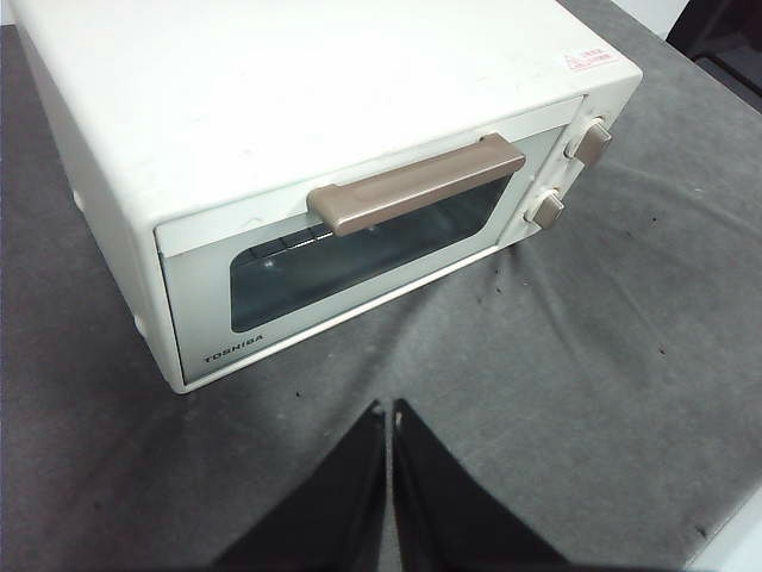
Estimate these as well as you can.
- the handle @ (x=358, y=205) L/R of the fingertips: Left.
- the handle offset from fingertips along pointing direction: 16 cm.
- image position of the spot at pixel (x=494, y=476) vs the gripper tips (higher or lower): Lower.
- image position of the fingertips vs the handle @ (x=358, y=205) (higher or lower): Lower.
